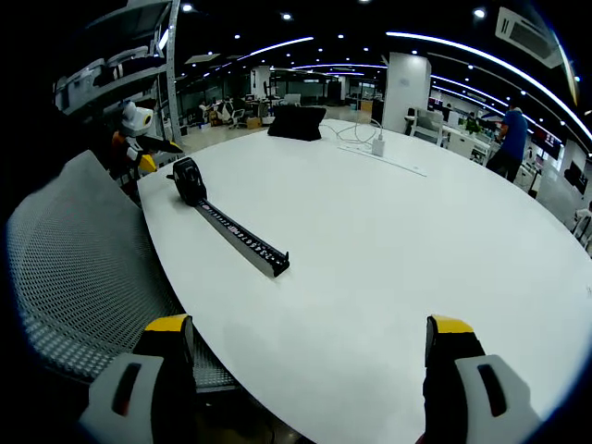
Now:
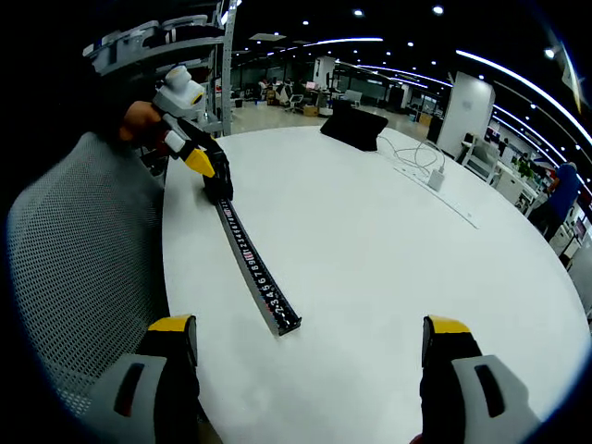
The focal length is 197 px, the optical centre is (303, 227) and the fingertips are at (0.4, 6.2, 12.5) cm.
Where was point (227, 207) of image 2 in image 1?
[204, 204]
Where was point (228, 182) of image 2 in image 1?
[200, 184]
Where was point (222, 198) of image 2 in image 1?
[198, 199]
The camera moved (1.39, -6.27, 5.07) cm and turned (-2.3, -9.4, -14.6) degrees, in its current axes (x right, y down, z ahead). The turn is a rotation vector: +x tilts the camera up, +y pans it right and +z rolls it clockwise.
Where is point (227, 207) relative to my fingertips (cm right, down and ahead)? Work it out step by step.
In image 1: (204, 204)
Lens distortion: too large to triangulate
Depth by eye ~ 30.2 cm
Right of the camera ~ -12.5 cm
Down from the camera ~ -3.2 cm
Offset = (right, down, depth) - fingertips = (-12.5, -3.2, 30.2) - (0.4, 6.2, 12.5) = (-12.9, -9.4, 17.7) cm
Is that point where the fingertips would close? no
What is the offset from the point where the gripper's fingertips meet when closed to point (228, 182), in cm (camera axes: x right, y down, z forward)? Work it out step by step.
In image 1: (200, 184)
Lens distortion: too large to triangulate
Depth by eye ~ 30.6 cm
Right of the camera ~ -12.7 cm
Down from the camera ~ -7.5 cm
Offset = (right, down, depth) - fingertips = (-12.7, -7.5, 30.6) - (0.4, 6.2, 12.5) = (-13.1, -13.7, 18.1) cm
Is that point where the fingertips would close? no
